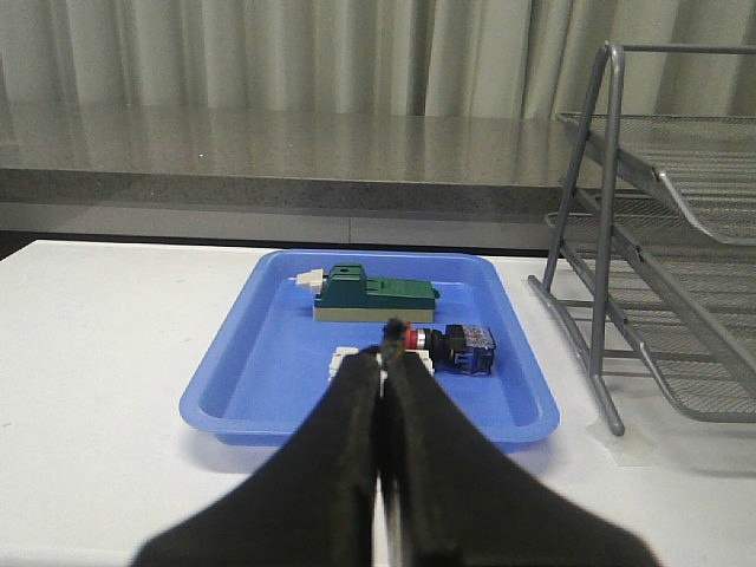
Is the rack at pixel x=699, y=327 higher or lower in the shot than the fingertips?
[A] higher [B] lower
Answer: [A]
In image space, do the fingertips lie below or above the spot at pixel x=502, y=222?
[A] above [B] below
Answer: [B]
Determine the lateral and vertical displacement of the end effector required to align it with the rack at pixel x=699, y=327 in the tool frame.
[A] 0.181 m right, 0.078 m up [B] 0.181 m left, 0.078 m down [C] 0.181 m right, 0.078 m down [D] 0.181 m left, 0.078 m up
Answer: [C]
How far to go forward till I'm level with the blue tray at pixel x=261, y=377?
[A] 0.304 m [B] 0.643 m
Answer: [A]
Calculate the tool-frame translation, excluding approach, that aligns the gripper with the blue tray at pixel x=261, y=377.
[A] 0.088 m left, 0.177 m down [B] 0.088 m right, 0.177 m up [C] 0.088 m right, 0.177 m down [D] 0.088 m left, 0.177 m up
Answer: [A]
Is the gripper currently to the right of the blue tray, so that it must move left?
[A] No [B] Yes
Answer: [B]
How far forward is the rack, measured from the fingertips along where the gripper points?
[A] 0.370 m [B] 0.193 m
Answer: [B]
